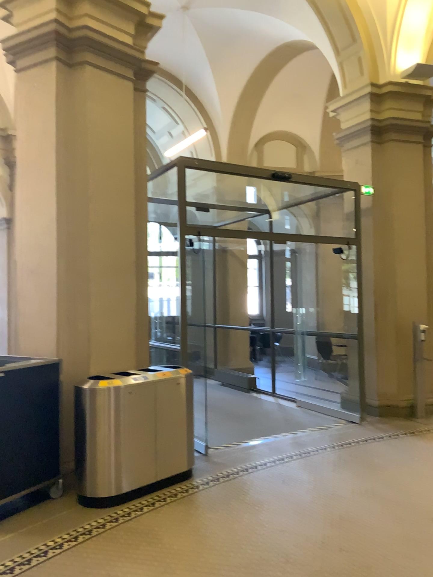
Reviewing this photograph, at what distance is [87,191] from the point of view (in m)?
4.57

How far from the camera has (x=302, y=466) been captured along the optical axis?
4.73m

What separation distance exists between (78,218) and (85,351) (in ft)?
4.09

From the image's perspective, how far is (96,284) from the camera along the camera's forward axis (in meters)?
4.63

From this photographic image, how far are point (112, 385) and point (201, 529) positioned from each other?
4.27 ft

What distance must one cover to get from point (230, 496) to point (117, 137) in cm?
353

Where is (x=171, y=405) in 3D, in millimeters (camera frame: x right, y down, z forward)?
(-405, 1133, 4410)

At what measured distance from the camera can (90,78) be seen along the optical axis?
15.5ft

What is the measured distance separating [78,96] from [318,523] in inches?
167

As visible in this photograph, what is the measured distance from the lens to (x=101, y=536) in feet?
11.2

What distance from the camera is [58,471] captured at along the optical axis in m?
4.23

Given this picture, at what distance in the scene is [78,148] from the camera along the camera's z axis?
455cm

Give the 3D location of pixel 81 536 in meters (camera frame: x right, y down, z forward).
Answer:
(-0.96, 1.81, 3.42)

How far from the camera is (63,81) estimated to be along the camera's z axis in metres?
4.59

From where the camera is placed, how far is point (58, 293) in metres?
4.45

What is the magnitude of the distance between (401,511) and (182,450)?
1.95 meters

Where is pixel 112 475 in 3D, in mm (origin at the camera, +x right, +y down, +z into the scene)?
(-846, 1592, 3957)

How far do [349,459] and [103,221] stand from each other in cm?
347
